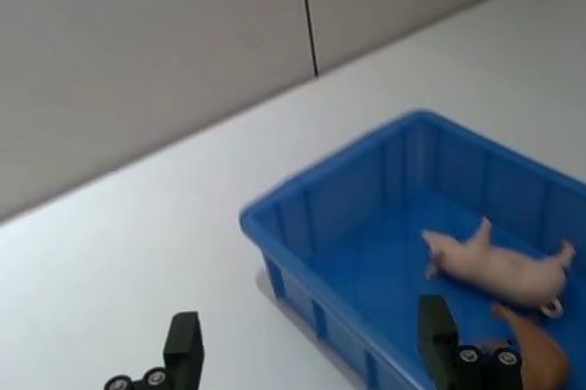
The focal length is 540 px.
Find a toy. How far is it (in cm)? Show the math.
Position in the image: (511, 275)
Endpoints: (426, 241), (564, 281)
Span in the image = sqrt((564 - 426)**2 + (281 - 241)**2) = 144 px
Actual span ~ 8.8 cm
Distance from the camera = focal length * actual span / span in the image = 540 * 8.8 / 144 = 33.0 cm
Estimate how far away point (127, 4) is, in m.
0.488
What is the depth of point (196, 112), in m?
0.577
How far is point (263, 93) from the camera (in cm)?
61.7
